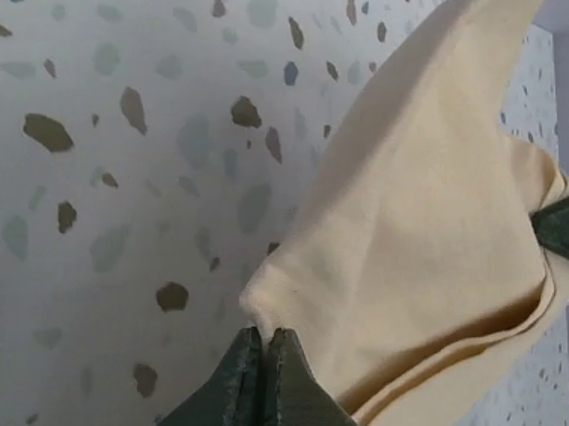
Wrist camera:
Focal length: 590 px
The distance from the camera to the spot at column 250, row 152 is 12.5 inches.
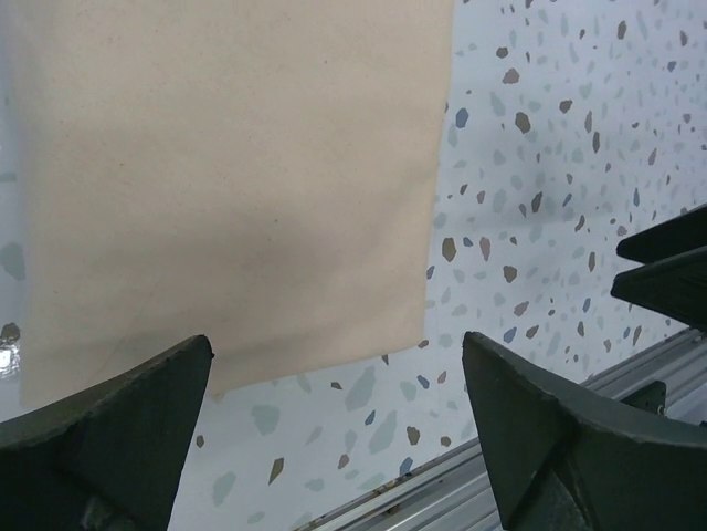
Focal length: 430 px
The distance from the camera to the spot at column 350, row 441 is 12.1 inches.
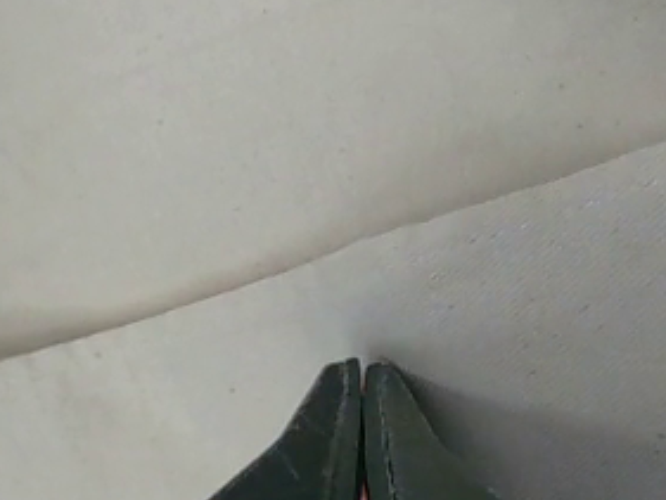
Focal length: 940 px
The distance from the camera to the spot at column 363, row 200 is 7.0 inches.
